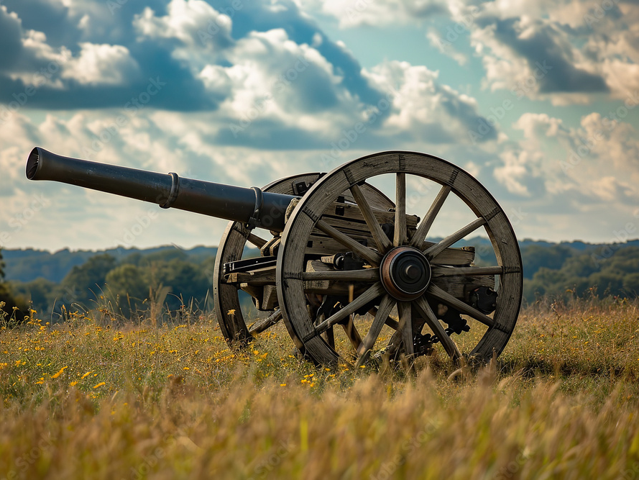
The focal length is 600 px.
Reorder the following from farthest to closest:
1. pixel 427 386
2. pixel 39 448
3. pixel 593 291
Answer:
pixel 593 291 → pixel 427 386 → pixel 39 448

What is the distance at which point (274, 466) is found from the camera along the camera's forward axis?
208 cm

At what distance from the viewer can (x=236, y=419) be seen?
249 centimetres

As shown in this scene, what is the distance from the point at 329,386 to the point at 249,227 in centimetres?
197

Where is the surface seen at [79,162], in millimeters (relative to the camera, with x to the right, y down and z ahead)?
(-1915, -613, 4787)

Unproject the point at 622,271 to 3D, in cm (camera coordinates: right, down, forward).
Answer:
(1884, 197, 3775)

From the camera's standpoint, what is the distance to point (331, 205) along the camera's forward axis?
545 centimetres

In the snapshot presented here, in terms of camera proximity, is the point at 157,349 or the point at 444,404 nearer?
the point at 444,404

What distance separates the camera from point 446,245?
5.62 metres

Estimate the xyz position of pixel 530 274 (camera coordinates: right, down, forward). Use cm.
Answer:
(2115, 347, 6081)

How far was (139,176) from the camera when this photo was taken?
504 centimetres

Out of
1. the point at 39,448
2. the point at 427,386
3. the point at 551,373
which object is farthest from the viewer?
the point at 551,373

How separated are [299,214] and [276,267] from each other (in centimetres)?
48

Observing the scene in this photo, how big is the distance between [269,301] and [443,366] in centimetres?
174

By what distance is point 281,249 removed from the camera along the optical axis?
4872mm

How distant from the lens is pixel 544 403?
9.67 feet

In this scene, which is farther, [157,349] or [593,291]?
[593,291]

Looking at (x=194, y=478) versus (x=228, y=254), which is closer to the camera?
(x=194, y=478)

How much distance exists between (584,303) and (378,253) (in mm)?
6254

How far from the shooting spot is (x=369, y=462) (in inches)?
82.1

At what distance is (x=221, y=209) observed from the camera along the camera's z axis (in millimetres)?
5443

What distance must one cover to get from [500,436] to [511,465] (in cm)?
10

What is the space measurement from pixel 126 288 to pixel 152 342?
51382 mm
